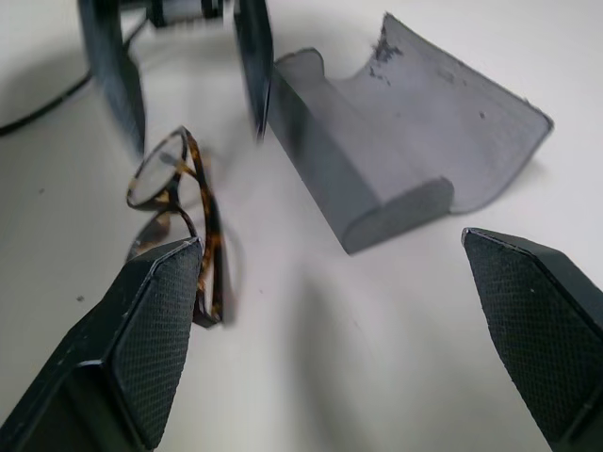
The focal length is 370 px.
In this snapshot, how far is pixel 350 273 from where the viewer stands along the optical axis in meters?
0.170

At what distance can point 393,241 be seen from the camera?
0.180 m

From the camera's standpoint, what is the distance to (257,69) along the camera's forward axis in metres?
0.168

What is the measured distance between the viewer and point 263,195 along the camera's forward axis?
20.5cm

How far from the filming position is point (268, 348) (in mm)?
147

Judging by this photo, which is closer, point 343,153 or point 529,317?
point 529,317

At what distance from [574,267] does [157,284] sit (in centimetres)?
8.1

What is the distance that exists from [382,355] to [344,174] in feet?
0.265

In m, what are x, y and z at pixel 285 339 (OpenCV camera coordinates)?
(-0.005, 0.046, 0.150)

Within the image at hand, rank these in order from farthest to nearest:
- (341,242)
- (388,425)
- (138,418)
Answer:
(341,242) → (388,425) → (138,418)

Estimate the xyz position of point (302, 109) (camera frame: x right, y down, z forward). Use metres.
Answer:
(0.003, -0.061, 0.197)

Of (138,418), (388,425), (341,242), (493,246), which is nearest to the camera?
(138,418)

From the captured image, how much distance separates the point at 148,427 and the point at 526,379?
0.241 feet

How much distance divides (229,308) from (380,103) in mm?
165

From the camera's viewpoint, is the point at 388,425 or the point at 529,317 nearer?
the point at 529,317

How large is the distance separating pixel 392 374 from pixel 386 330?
1.8 cm

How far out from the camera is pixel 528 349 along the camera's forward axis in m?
0.074

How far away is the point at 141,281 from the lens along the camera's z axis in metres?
0.069

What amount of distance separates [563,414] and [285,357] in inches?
3.81

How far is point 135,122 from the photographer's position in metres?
0.151

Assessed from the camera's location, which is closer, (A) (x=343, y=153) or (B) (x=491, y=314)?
(B) (x=491, y=314)

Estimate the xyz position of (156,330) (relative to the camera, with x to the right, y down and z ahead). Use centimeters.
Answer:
(-2.7, 2.0, 7.1)

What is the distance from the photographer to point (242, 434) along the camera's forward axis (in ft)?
0.412
